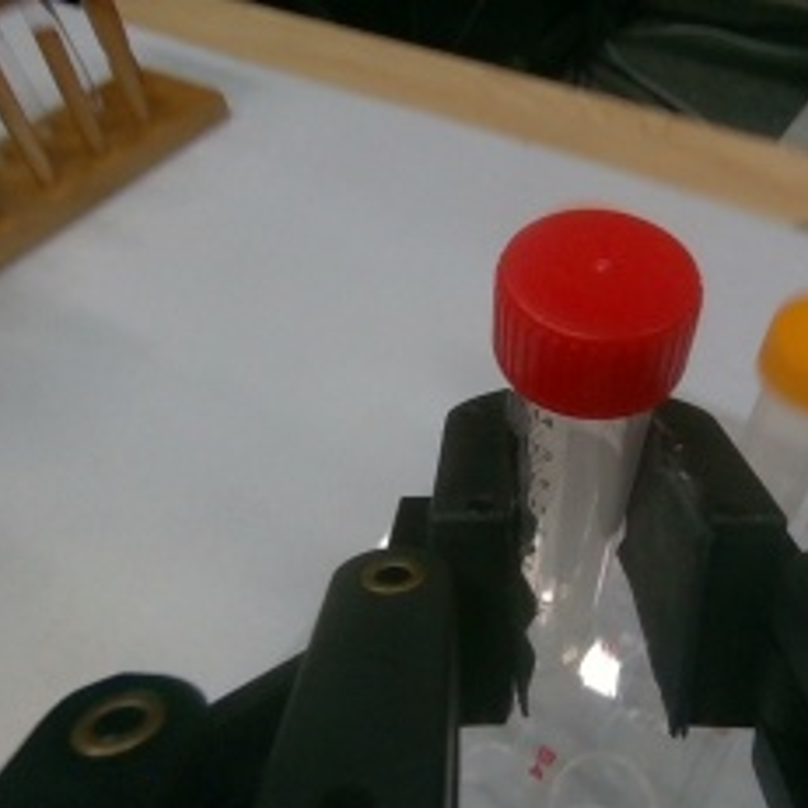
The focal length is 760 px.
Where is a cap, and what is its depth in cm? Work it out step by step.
Location: (596, 271)
Opposite edges: (598, 211), (598, 417)
Apparent span = 417 − 211 = 206 px
True span ≈ 1.8 cm
Distance = focal length × true span ÷ apparent span = 760 × 1.8 ÷ 206 = 6.6 cm
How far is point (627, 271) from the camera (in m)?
0.06
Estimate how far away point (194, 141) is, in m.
0.40
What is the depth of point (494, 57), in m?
1.53
